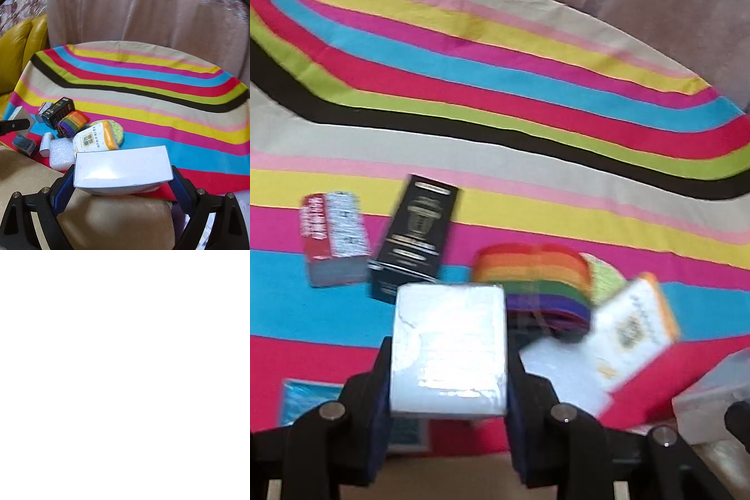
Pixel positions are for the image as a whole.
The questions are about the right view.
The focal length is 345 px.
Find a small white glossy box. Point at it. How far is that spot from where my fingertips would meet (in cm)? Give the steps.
Where the fingertips would meet: pixel (448, 349), depth ≈ 13.1 cm
Small white glossy box: pixel (449, 349), depth ≈ 9.8 cm
Forward = object depth - fingertip depth = 9.8 - 13.1 = -3.3 cm
Right of the fingertips ≈ 0.0 cm
Down from the fingertips ≈ -0.8 cm
Distance = √(forward² + right² + down²) = √((-3.3)² + 0.0² + (-0.8)²) = 3.4 cm
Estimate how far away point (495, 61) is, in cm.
47.2
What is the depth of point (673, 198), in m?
0.406
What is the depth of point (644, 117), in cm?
49.9
